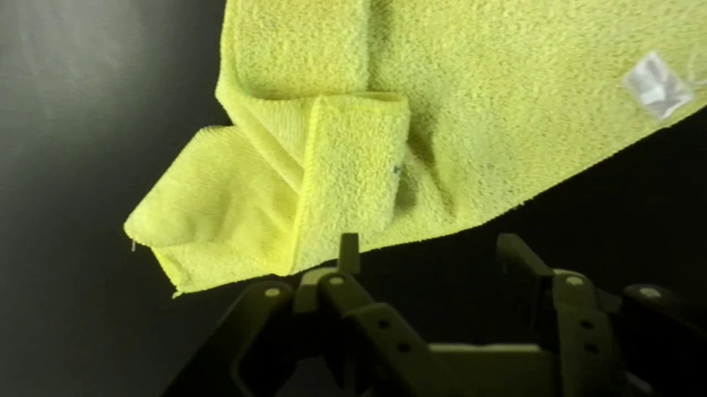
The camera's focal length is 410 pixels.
far object the cloth at pixel [497, 121] vs the spot at pixel [184, 340] ... the spot at pixel [184, 340]
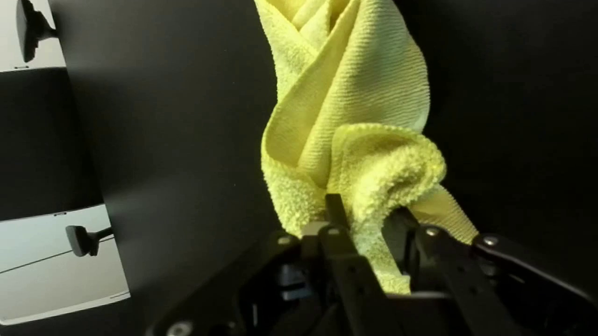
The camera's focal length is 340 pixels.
far object the spot at pixel [36, 107] vs the yellow-green cloth at pixel [373, 84] ... the spot at pixel [36, 107]
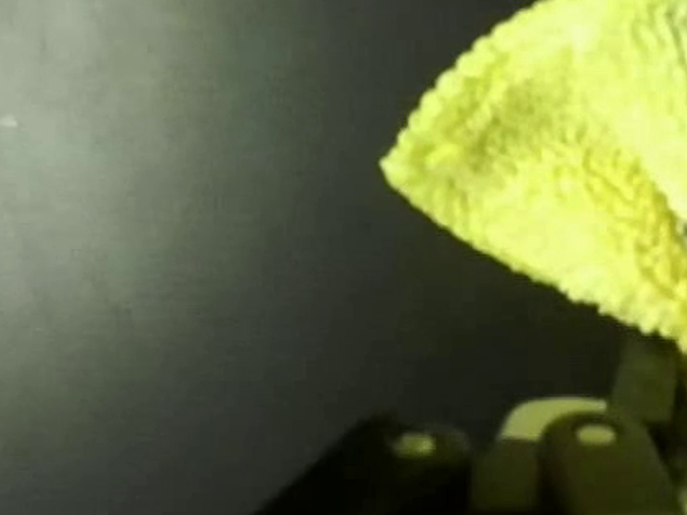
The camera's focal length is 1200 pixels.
far object the spot at pixel [566, 233] vs the spot at pixel [459, 297] ... the spot at pixel [459, 297]
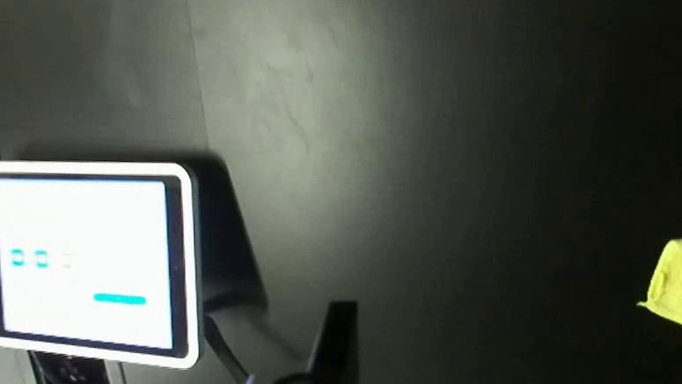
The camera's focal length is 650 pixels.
far object the spot at pixel [656, 170] vs the spot at pixel [444, 225] ... the spot at pixel [444, 225]
